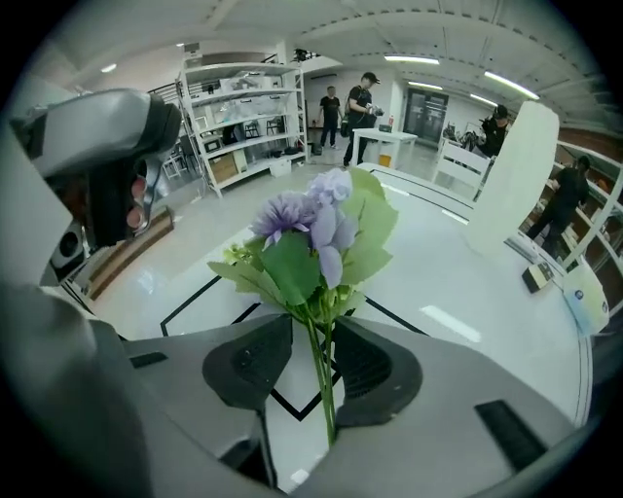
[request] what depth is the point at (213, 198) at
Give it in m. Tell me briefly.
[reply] In camera coordinates, the point at (213, 198) has a depth of 1.998 metres.
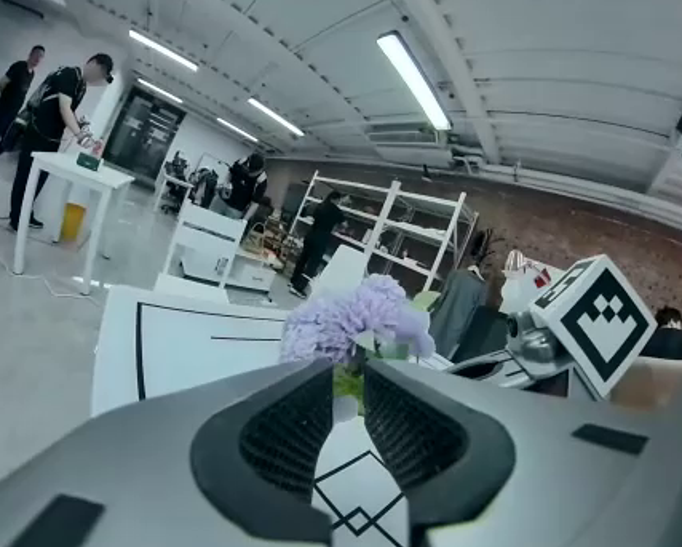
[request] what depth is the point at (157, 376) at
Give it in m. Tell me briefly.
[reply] In camera coordinates, the point at (157, 376) has a depth of 0.229 metres.
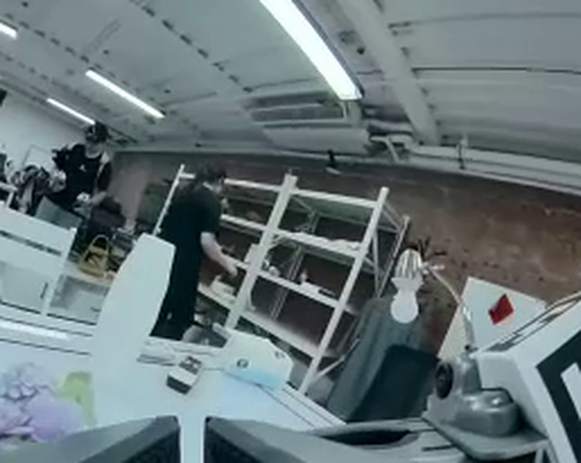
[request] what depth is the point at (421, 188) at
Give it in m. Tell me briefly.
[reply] In camera coordinates, the point at (421, 188) has a depth of 3.289 metres.
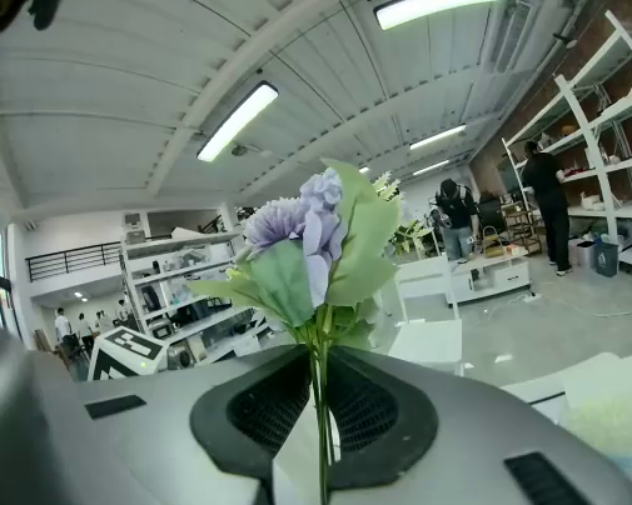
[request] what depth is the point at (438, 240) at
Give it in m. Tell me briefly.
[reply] In camera coordinates, the point at (438, 240) has a depth of 4.353 metres.
